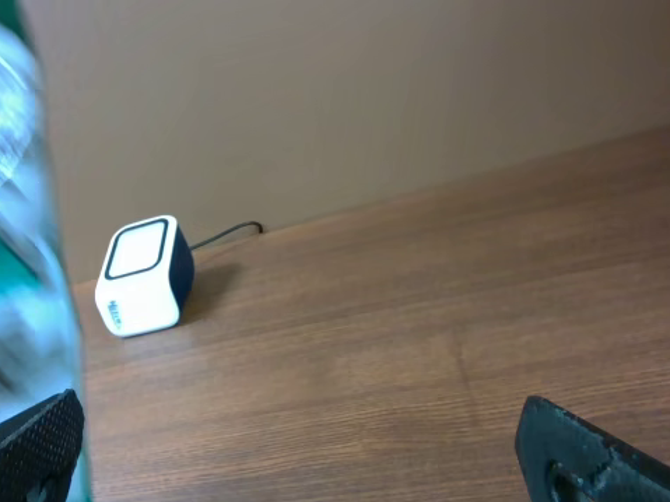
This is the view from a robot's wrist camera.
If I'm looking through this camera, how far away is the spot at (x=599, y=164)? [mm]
542

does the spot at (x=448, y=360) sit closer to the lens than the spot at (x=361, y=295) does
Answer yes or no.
yes

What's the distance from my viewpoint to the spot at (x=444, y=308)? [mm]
393

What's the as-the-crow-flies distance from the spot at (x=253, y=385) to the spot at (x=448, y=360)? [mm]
155

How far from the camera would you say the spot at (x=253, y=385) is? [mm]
369

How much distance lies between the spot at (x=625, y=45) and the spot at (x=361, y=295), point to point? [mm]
421

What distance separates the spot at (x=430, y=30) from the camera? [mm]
517

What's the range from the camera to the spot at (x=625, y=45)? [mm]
536

